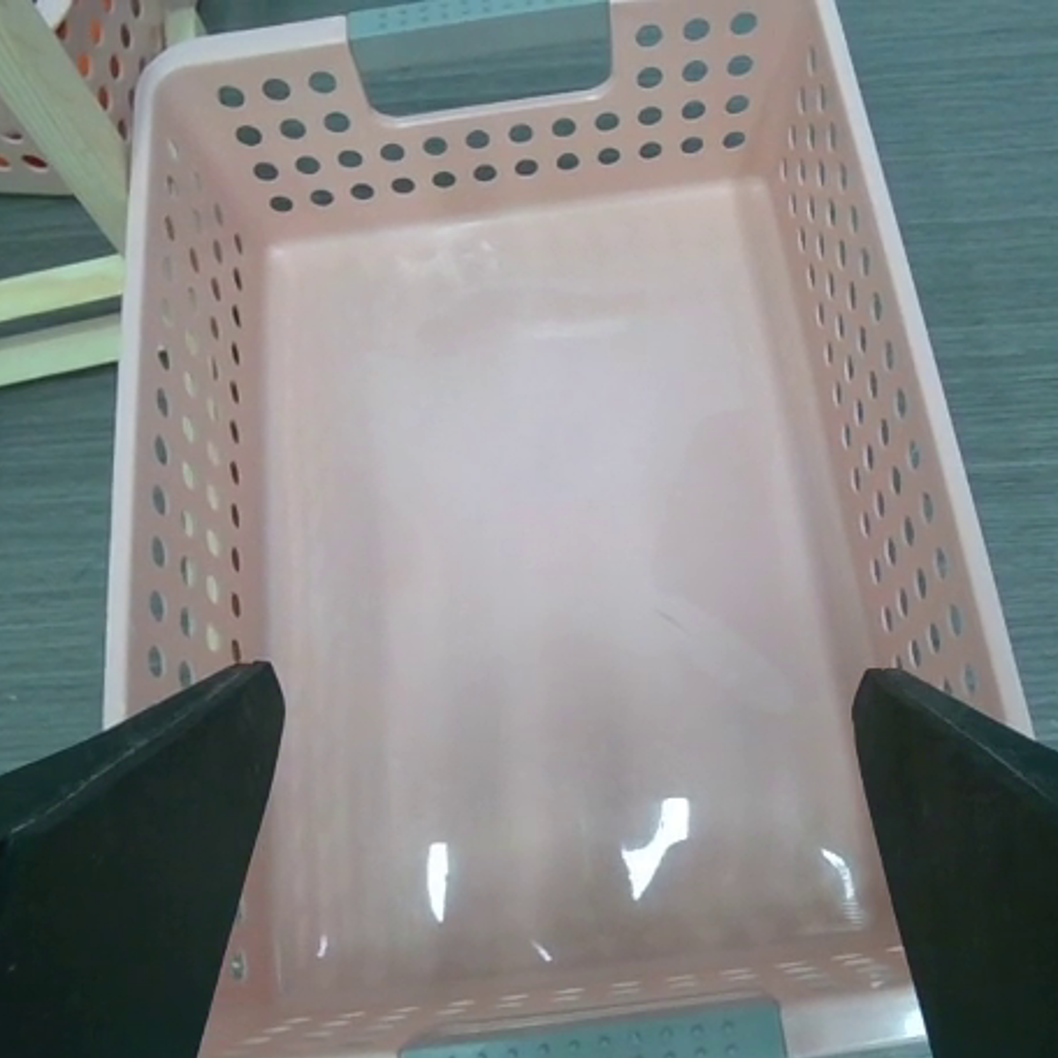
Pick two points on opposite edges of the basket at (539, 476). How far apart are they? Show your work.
Real span ≈ 21.0 cm
Edge pixels: (109, 593), (969, 489)
Apparent span = √((969 − 109)² + (593 − 489)²) = 866 px
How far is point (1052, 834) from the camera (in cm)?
8.9
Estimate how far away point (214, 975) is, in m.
0.126
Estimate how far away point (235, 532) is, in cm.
31.6
